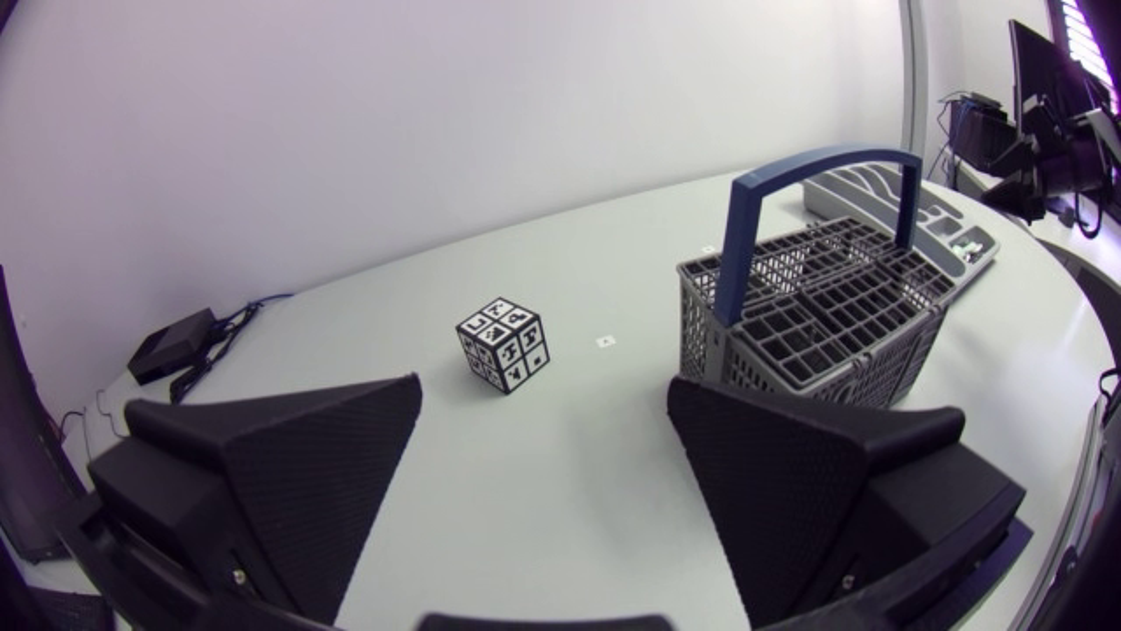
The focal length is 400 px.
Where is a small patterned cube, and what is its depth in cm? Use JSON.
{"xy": [500, 332], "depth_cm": 36.3}
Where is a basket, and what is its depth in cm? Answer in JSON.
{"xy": [818, 330], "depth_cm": 20.2}
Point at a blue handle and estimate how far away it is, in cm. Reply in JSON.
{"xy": [803, 165], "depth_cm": 18.0}
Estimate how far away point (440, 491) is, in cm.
29.1
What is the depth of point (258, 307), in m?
0.653
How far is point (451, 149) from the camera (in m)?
0.650
